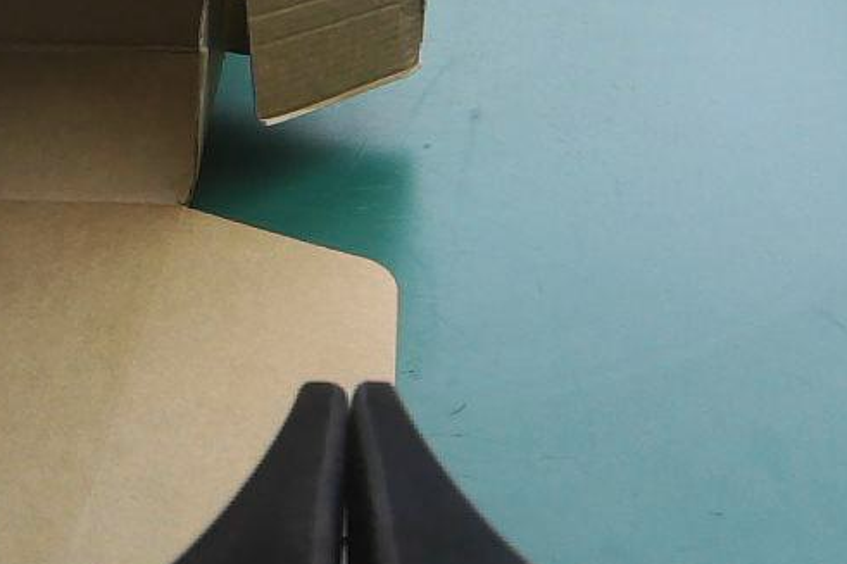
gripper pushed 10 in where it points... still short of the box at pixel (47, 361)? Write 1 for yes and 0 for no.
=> 0
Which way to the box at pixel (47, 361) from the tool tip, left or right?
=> My answer: left.
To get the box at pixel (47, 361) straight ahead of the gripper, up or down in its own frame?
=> Shift down.
